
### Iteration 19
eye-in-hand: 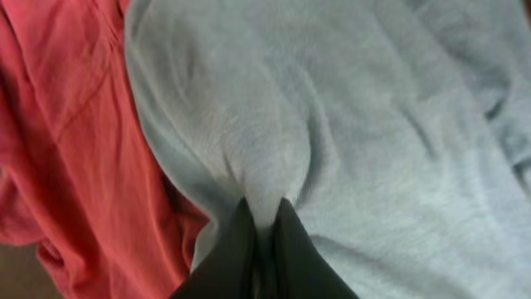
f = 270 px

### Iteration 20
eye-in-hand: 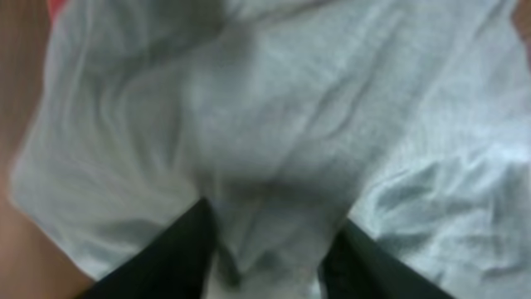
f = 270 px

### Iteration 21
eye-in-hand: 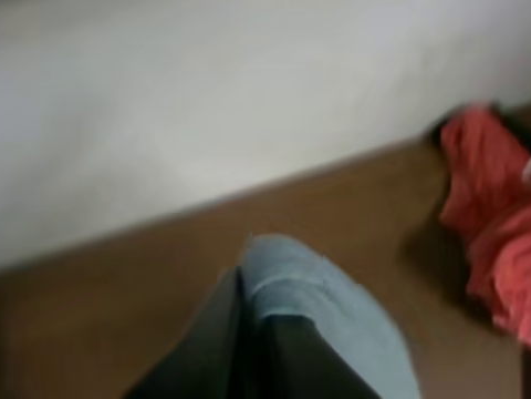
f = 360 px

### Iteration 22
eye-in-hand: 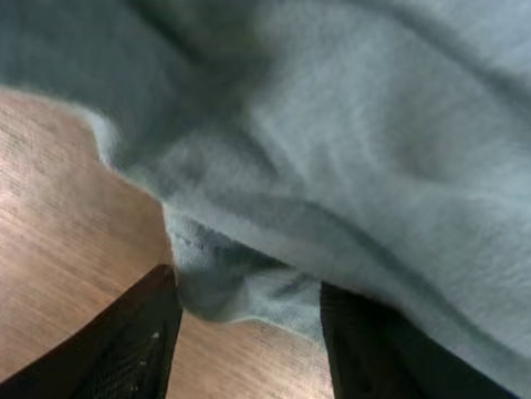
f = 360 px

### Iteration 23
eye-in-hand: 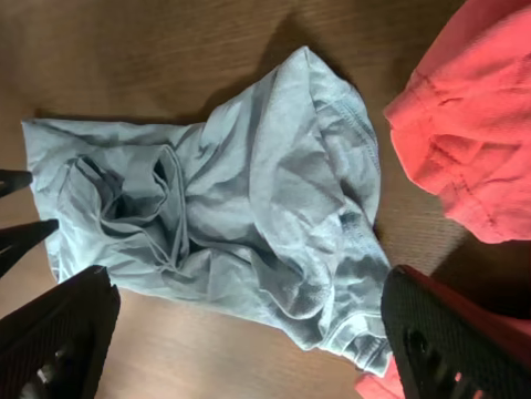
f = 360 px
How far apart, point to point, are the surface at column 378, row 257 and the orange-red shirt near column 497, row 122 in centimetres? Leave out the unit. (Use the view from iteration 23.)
13.2
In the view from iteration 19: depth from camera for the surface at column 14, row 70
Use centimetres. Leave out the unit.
16.7
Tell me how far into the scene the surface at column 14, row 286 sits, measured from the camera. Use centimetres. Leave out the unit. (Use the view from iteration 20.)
39.2
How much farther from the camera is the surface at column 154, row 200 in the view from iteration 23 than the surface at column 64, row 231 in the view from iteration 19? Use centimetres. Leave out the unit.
17.3
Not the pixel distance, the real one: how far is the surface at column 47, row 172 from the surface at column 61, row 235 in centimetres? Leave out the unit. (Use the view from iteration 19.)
4.0
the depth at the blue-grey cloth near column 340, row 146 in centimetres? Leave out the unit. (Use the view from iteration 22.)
8.7
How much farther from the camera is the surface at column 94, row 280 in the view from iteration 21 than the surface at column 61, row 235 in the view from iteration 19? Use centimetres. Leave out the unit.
42.4
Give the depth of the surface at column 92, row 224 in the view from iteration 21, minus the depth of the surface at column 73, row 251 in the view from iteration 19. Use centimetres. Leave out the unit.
42.8
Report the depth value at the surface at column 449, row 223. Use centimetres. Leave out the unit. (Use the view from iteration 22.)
9.1
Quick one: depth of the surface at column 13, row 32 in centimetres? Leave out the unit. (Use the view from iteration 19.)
16.9
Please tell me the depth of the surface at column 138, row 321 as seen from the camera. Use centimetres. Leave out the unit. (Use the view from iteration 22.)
7.3
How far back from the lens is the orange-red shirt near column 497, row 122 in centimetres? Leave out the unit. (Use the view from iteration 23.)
13.9
